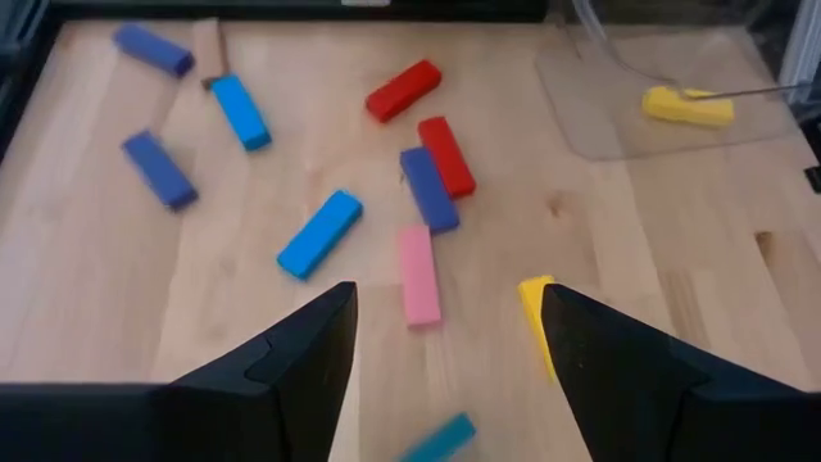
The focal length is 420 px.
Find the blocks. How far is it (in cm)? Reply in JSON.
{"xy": [318, 234], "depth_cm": 31.3}
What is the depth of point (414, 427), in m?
0.275
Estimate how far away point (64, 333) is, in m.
0.289
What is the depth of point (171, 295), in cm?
30.4
